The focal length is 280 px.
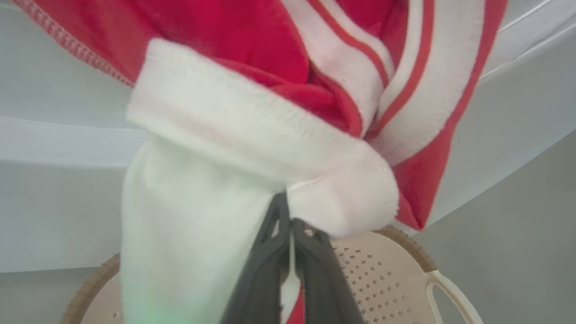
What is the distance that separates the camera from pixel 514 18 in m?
0.116

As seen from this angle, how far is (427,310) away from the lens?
0.239 m

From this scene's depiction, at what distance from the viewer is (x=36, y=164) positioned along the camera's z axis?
14.4cm

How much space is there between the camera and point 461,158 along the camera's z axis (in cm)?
18.9

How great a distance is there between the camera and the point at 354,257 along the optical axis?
28.1 cm

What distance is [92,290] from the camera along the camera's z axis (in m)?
0.206
